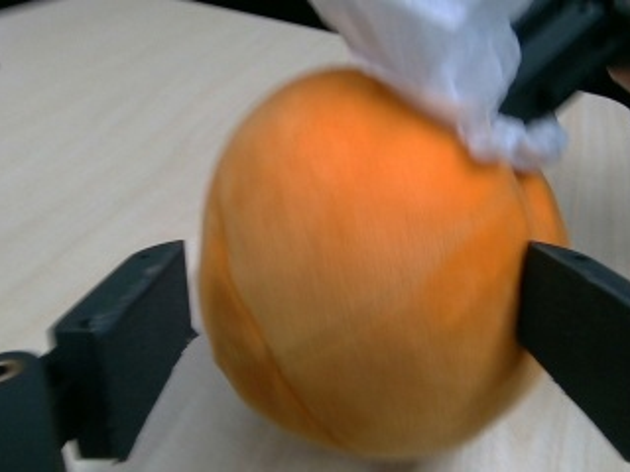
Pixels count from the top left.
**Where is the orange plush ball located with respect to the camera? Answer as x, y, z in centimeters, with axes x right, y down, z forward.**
1.1, -0.1, 8.6

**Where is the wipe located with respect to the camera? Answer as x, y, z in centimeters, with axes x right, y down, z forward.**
2.7, -4.2, 9.4

